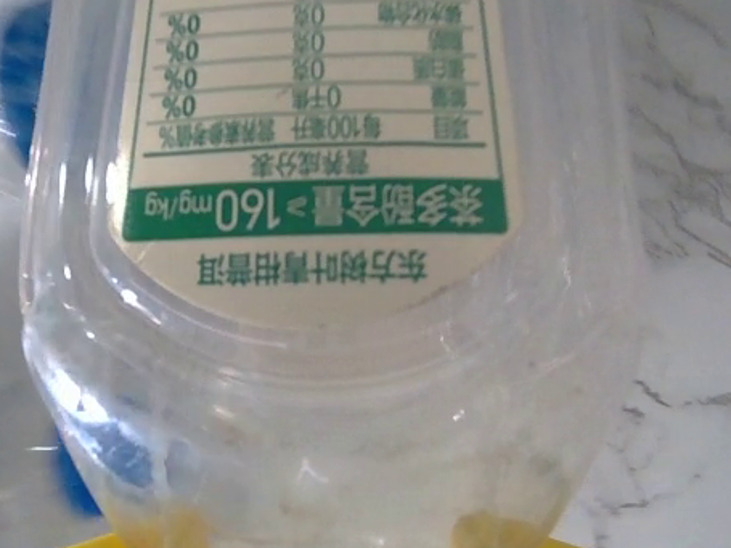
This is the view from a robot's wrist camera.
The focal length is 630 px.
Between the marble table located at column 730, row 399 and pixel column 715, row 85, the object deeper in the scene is pixel column 715, row 85.
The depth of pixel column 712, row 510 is 149 mm.
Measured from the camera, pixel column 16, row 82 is 175 mm away.
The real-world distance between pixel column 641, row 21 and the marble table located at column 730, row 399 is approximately 123 mm.
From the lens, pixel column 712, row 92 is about 196 mm away.
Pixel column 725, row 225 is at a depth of 178 mm.
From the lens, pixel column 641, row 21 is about 211 mm away.
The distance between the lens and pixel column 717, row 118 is 192 mm.
